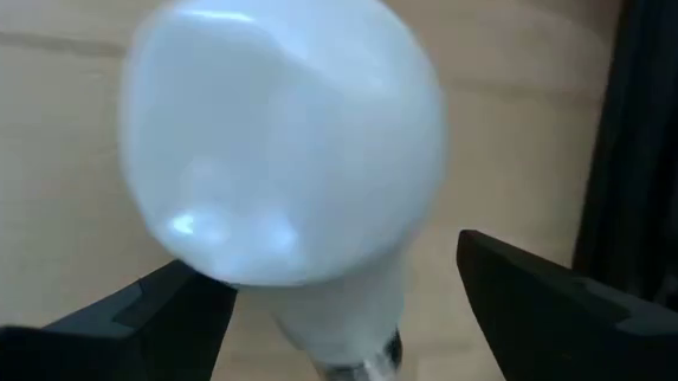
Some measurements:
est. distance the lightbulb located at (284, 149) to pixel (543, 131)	110 mm
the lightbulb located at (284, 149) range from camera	68 mm
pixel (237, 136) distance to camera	67 mm
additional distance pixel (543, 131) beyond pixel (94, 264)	34 mm
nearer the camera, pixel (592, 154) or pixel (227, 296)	pixel (227, 296)
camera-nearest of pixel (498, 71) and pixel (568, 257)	pixel (498, 71)
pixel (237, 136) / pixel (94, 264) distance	71 mm
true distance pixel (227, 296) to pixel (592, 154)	143 mm
